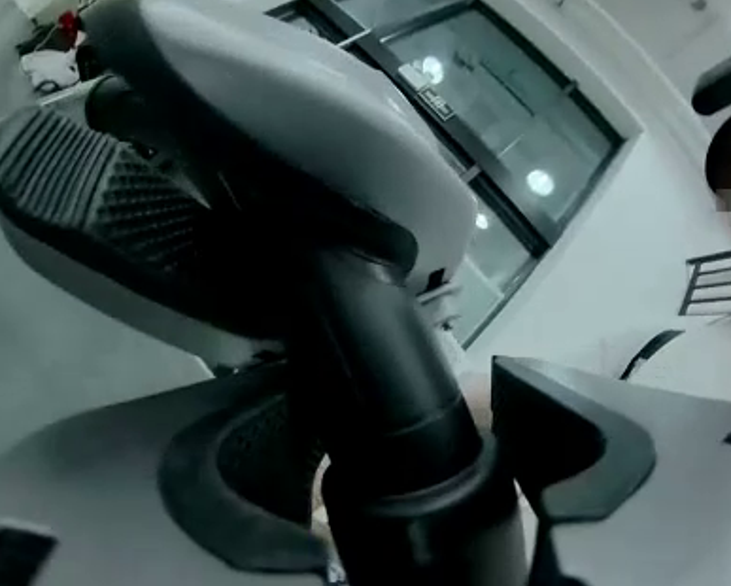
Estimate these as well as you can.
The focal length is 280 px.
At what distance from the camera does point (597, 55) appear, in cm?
182.8 cm.
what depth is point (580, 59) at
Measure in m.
1.923 m.
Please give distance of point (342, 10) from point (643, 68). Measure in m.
3.344 m.
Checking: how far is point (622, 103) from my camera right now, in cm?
193.7 cm.
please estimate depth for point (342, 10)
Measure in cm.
200.3 cm.
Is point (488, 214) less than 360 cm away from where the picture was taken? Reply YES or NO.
YES.
